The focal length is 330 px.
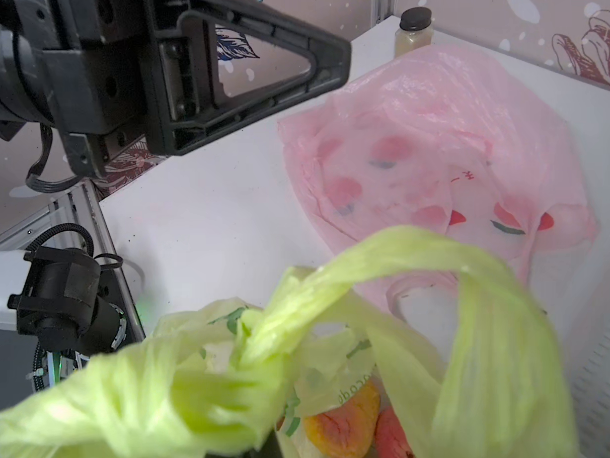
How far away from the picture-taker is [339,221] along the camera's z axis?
47.0 cm

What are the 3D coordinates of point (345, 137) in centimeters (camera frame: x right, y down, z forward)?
(5.9, -13.7, 55.3)

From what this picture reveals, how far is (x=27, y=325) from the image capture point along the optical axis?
0.931 ft

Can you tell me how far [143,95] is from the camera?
4.93 inches

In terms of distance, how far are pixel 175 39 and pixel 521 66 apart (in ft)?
2.135

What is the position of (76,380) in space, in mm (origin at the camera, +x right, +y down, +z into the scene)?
(-50, 31, 67)

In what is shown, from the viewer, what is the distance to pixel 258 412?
0.074m

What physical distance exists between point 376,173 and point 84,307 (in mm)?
414

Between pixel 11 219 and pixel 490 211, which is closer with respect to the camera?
pixel 490 211

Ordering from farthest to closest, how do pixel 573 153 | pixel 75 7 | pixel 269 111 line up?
pixel 573 153
pixel 269 111
pixel 75 7

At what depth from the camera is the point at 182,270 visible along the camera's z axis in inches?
18.01

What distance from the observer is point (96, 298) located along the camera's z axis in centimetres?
36.2

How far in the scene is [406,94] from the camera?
21.62 inches

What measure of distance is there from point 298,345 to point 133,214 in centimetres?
52.4

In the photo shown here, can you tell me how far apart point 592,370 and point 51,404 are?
435 mm

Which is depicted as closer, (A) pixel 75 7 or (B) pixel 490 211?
(A) pixel 75 7

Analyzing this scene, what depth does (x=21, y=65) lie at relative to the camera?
0.118m

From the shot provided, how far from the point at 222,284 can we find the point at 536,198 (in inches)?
15.29

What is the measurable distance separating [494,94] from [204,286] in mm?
455

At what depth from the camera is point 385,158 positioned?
1.732 ft

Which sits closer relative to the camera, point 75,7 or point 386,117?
point 75,7

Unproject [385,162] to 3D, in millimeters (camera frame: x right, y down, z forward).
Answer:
(113, -93, 523)

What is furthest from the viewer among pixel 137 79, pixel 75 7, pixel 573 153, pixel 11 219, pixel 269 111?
pixel 11 219
